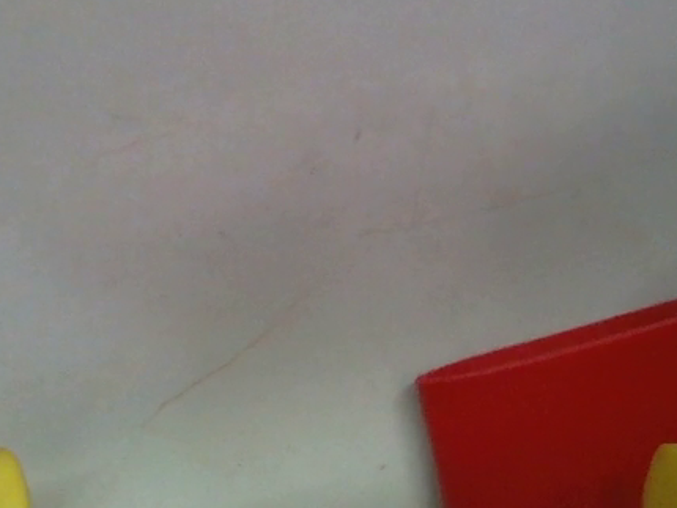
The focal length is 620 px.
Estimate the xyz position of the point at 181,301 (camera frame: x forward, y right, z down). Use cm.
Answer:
(11.6, -2.9, 0.9)

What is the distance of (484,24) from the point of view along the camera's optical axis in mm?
126

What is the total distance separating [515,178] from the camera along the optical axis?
126 millimetres

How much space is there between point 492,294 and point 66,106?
0.293ft

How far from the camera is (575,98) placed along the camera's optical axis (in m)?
0.128

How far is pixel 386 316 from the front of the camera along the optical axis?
12.1cm

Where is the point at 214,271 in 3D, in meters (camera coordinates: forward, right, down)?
(0.117, -0.023, 0.003)

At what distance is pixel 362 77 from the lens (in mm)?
122

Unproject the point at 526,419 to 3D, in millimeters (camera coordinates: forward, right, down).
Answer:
(117, 35, 31)

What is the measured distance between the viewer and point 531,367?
11.8 centimetres

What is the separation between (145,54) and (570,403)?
0.342 ft

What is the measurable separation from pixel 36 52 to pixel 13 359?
57 millimetres

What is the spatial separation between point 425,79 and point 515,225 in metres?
0.034

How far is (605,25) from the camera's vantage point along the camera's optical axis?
12.9 centimetres

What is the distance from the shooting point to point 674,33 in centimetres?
13.2

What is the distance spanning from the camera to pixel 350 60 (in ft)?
0.398

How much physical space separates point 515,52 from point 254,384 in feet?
0.277

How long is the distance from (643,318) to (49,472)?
0.386 feet
